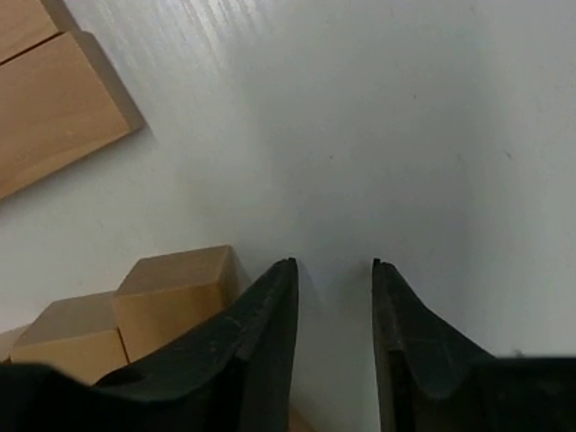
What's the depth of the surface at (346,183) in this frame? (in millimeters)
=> about 147 mm
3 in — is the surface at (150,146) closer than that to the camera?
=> no
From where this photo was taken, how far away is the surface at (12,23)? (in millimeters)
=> about 124 mm
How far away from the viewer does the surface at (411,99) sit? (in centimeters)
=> about 14.0 cm
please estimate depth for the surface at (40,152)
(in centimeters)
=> about 13.3 cm
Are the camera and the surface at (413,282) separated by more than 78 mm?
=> yes
